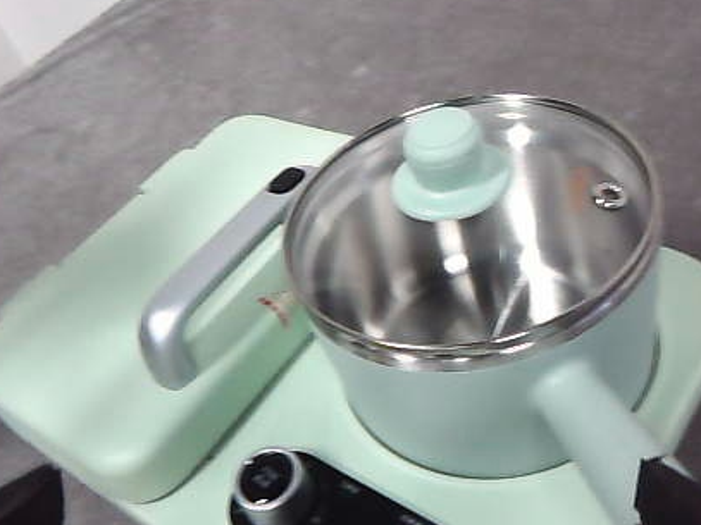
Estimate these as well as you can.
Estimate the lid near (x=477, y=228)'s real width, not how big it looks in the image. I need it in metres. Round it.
0.10
